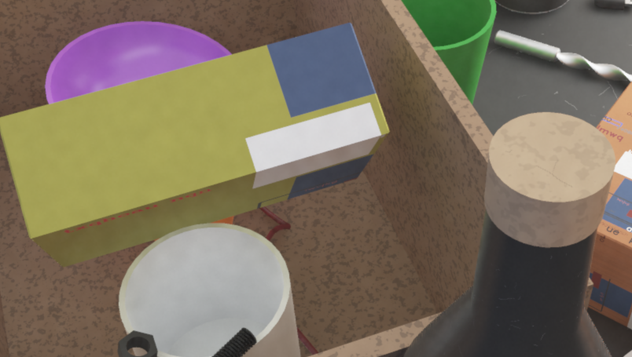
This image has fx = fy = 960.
In this picture, how far from the camera is the nut at column 137, row 342? Roughly 44.7 cm
need distance the surface at column 452, row 89 to the box at column 193, row 144 Roughly 12.1 cm
How much distance lies between the surface at column 84, row 1 and the surface at column 9, row 209, point to point? Roughly 14.6 cm
Which is the more faraway one, the surface at column 285, row 216 or the box at column 193, row 144? The surface at column 285, row 216
